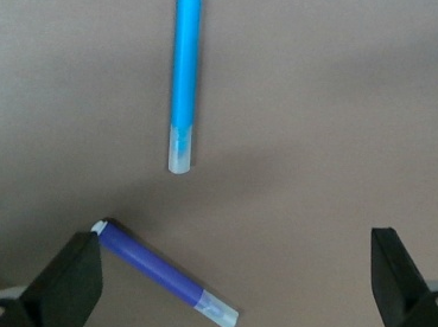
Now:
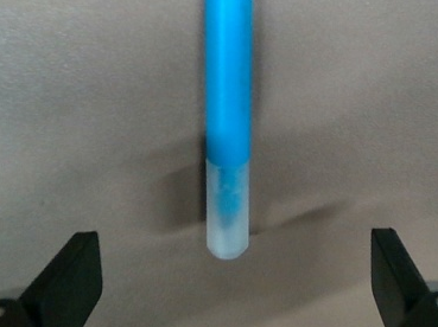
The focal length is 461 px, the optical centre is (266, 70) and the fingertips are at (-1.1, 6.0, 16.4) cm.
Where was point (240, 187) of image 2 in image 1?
[187, 138]
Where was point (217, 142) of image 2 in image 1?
[176, 114]
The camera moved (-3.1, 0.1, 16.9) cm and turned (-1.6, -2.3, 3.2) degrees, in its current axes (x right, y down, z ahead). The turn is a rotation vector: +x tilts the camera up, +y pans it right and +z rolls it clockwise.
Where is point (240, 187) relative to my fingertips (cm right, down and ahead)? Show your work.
Match in image 1: (187, 138)
Lens distortion: small
Corrected for the turn = (187, 138) rotated by (1.6, 2.3, -3.2) degrees = (210, 128)
Disparity in y = 128 - 187 = -59 px
Pixels from centre = 128 - 70 = 58 px
Depth = (focal length * move down - pixels from centre * move ahead) / disparity = (461 * 0.1 - 58 * 16.9) / (-59) = (46.1 - 980.2) / (-59) = -934.1 / (-59) = 15.8 cm
Right of the camera = (x - centre x) * depth / focal length = (240 - 266) * 15.8 / 461 = -0.9 cm
Down from the camera = (y - centre y) * depth / focal length = (187 - 70) * 15.8 / 461 = 4.0 cm
Offset = (right, down, depth) - fingertips = (-0.9, 4.0, 15.8) - (-1.1, 6.0, 16.4) = (0.2, -2.0, -0.6) cm
If I closed now, would that point be between the fingertips? no
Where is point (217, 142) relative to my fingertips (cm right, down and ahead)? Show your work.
Match in image 1: (176, 114)
Lens distortion: small
Corrected for the turn = (176, 114) rotated by (1.6, 2.3, -3.2) degrees = (197, 105)
Disparity in y = 105 - 142 = -37 px
Pixels from centre = 105 - 70 = 35 px
Depth = (focal length * move down - pixels from centre * move ahead) / disparity = (461 * 0.1 - 35 * 16.9) / (-37) = (46.1 - 591.5) / (-37) = -545.4 / (-37) = 14.7 cm
Right of the camera = (x - centre x) * depth / focal length = (217 - 266) * 14.7 / 461 = -1.6 cm
Down from the camera = (y - centre y) * depth / focal length = (142 - 70) * 14.7 / 461 = 2.3 cm
Offset = (right, down, depth) - fingertips = (-1.6, 2.3, 14.7) - (-1.1, 6.0, 16.4) = (-0.5, -3.7, -1.7) cm
If I closed now, would that point be between the fingertips? no
